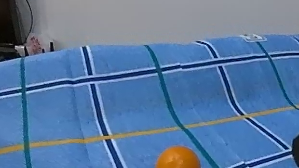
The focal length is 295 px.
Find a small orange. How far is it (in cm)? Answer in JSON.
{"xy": [177, 163], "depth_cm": 21.4}
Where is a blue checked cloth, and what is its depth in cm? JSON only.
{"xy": [217, 95], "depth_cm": 33.7}
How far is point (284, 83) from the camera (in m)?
0.36
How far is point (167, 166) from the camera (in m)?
0.21
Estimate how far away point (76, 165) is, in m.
0.25
